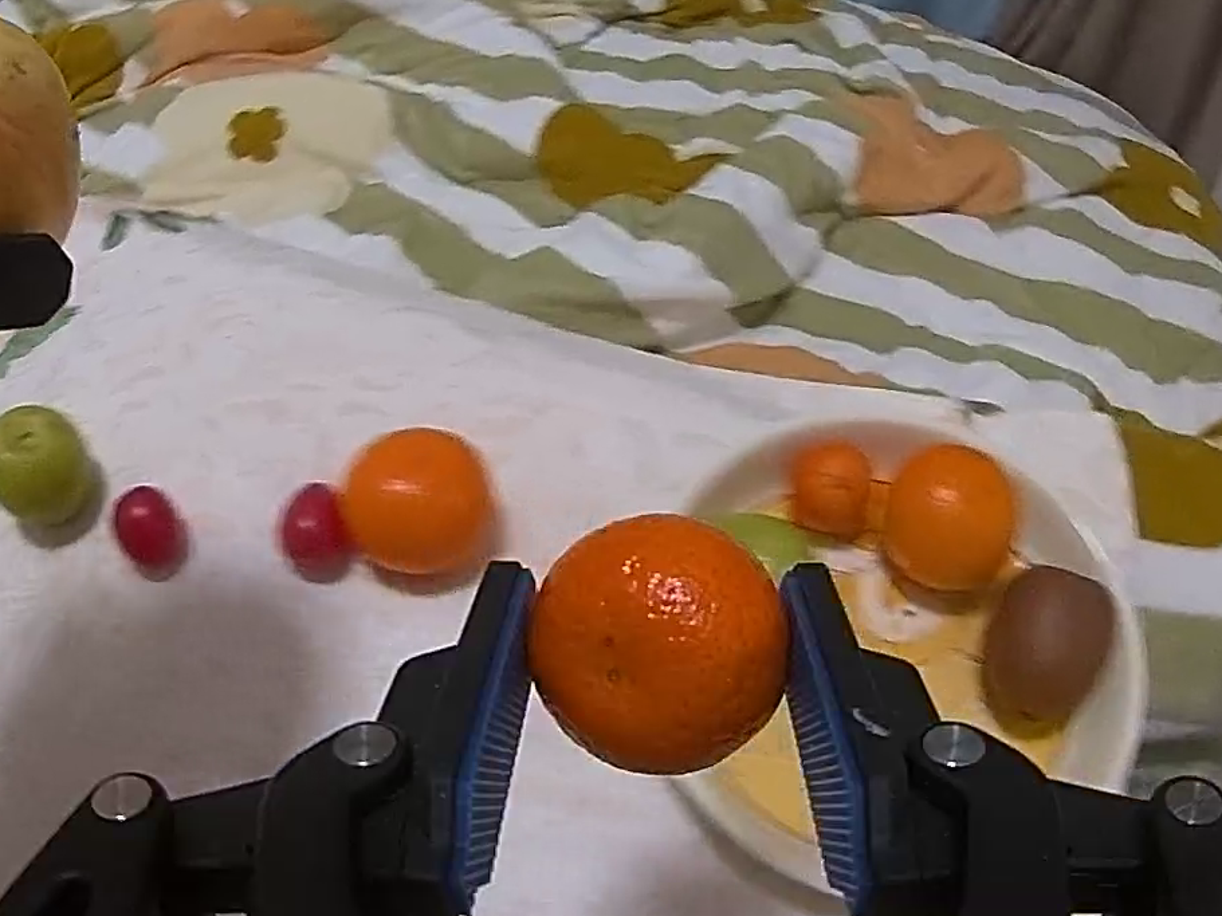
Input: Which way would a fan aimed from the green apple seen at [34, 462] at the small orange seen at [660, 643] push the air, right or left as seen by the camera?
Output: Right.
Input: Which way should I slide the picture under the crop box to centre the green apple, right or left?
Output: Right.
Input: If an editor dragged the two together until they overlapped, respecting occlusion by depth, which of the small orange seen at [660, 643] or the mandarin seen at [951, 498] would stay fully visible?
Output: The small orange.
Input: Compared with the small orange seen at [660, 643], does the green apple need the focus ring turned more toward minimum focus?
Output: No.
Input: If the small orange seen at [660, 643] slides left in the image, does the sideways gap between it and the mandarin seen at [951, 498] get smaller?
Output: No.
